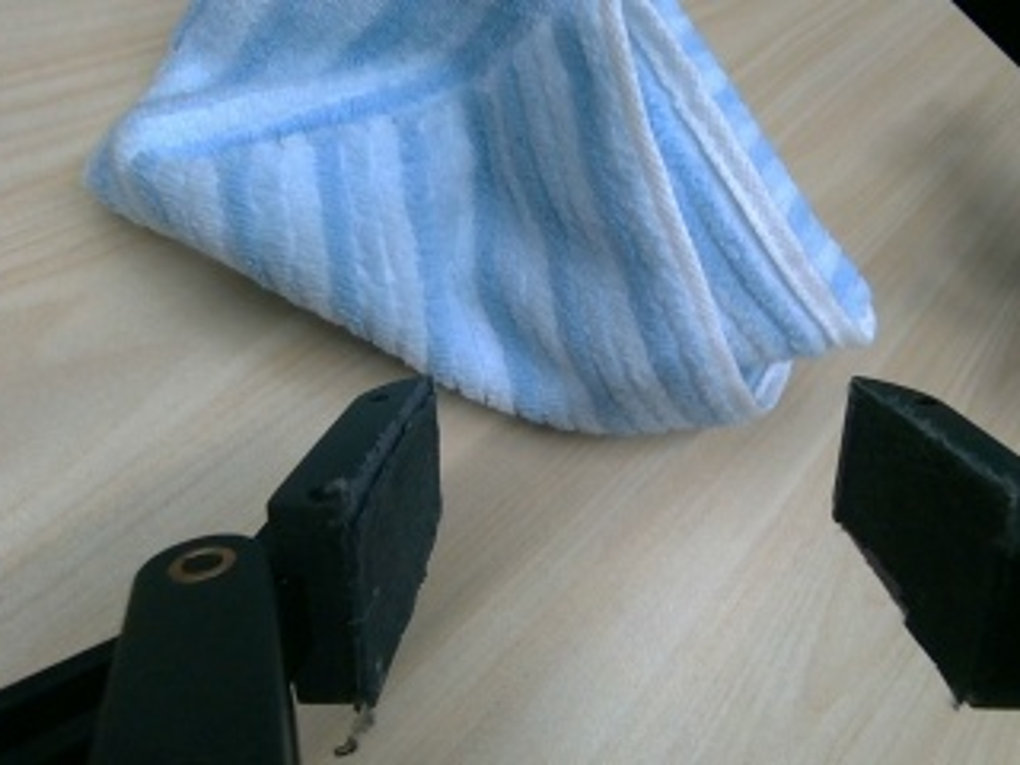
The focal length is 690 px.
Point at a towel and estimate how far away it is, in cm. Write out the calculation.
Pixel: (514, 224)
Edge pixels: (125, 218), (814, 218)
Apparent span = 814 − 125 = 689 px
Real span ≈ 15.4 cm
Distance from the camera = focal length × real span / apparent span = 690 × 15.4 / 689 = 15.4 cm
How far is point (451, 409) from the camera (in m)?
0.17
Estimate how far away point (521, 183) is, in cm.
15.3
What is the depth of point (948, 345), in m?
0.26
